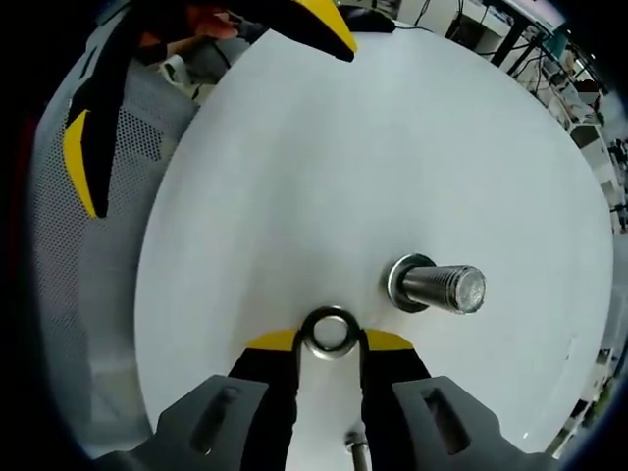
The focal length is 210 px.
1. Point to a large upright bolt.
x=437, y=284
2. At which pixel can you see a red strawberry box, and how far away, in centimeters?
I can't spot any red strawberry box.
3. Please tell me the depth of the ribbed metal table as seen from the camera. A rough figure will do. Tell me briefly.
I don't see the ribbed metal table anywhere in the frame.
